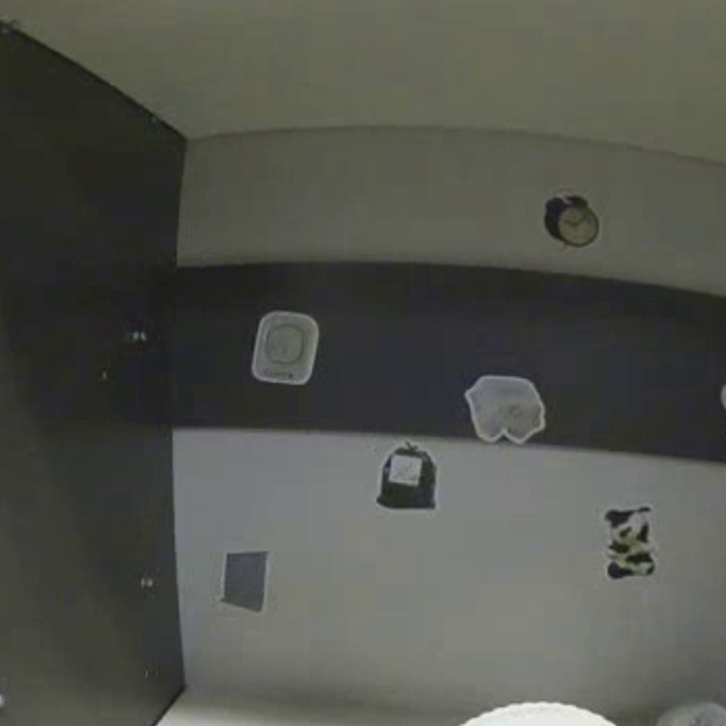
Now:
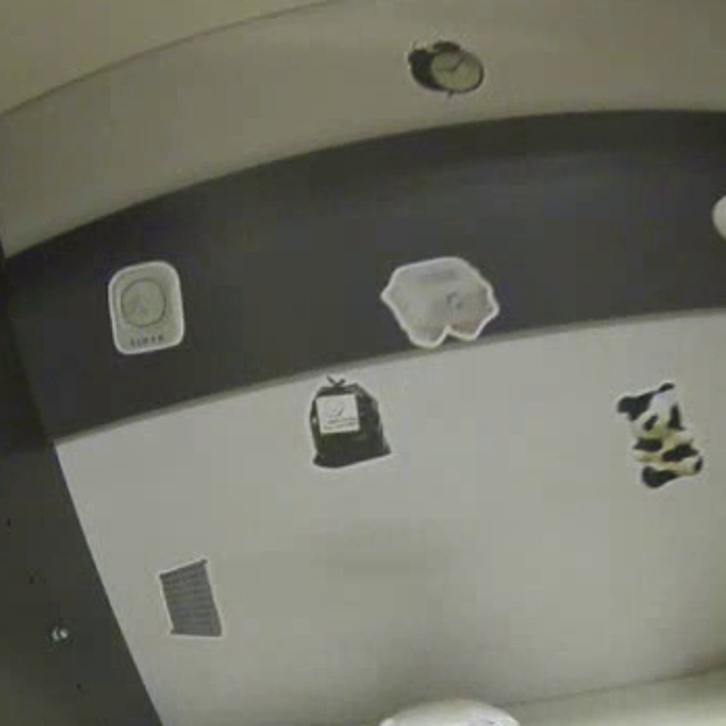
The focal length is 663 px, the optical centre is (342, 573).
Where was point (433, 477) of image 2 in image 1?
[458, 533]
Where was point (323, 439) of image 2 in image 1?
[388, 486]
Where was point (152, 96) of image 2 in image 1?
[345, 177]
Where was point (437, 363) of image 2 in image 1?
[489, 451]
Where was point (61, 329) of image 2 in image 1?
[208, 342]
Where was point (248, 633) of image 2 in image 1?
[281, 615]
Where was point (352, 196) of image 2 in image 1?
[471, 312]
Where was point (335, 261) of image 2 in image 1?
[439, 357]
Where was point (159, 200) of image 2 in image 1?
[316, 264]
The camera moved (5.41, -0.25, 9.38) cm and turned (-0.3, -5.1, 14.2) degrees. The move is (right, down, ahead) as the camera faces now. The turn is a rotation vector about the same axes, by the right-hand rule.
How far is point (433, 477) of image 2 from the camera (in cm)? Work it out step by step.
Same point in image 1: (458, 533)
Lens distortion: too large to triangulate
Depth ≈ 28.9 cm
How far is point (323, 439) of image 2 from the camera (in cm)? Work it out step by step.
Same point in image 1: (388, 486)
Lens distortion: too large to triangulate
Depth ≈ 28.8 cm
